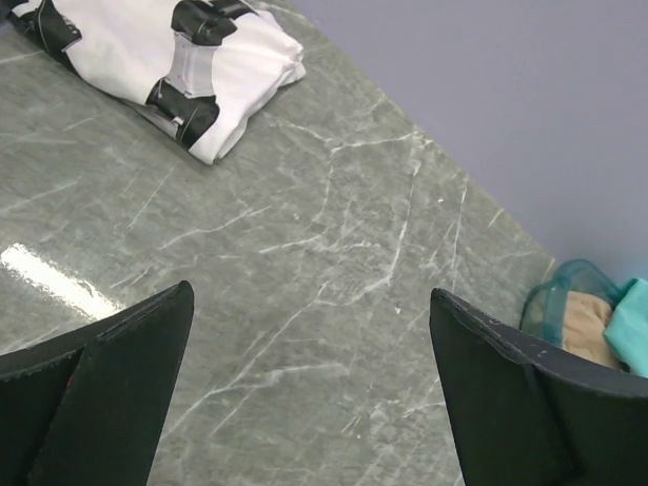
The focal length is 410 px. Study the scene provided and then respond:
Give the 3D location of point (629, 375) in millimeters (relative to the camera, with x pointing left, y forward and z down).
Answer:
(-55, 73, 24)

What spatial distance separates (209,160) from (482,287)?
0.436m

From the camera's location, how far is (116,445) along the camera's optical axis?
9.7cm

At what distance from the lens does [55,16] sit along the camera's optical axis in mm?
372

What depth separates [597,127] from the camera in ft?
1.727

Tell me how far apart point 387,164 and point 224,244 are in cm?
27.2

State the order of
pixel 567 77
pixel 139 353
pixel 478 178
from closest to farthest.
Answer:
1. pixel 139 353
2. pixel 567 77
3. pixel 478 178

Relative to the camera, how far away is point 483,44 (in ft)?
1.682

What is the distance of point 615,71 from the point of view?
1.539 feet

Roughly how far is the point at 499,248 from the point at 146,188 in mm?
536

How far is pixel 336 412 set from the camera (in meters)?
0.443

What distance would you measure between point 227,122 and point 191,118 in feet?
0.111

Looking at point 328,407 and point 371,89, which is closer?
point 328,407

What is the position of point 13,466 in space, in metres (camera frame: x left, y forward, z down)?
(0.051, 0.067, 0.037)

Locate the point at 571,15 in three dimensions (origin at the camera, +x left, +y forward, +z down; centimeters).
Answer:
(-27.1, 44.7, -24.9)

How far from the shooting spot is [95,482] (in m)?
0.088

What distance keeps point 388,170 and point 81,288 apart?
405 mm

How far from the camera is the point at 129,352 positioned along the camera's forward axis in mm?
102

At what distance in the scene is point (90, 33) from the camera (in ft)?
1.250

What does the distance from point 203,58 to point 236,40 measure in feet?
0.169

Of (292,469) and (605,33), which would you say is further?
(605,33)

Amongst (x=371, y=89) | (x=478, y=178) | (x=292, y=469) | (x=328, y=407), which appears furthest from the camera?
(x=478, y=178)

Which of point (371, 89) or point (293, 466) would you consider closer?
point (293, 466)
